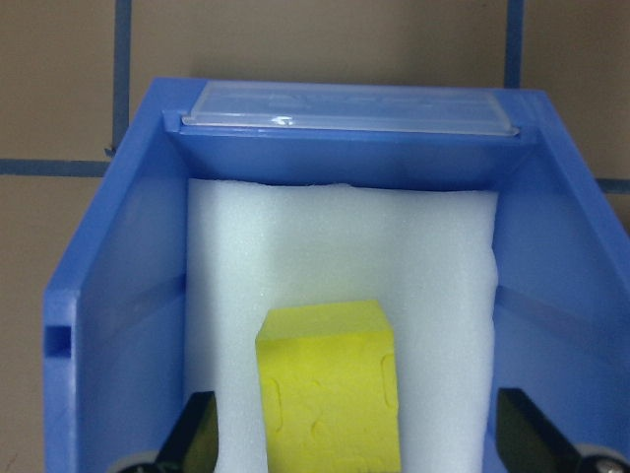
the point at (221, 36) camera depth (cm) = 27.4
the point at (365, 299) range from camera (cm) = 25.5
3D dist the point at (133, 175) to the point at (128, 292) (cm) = 4.7
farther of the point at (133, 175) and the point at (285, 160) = point at (285, 160)
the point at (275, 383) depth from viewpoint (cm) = 19.5
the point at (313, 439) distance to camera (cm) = 19.6
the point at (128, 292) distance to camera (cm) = 18.4
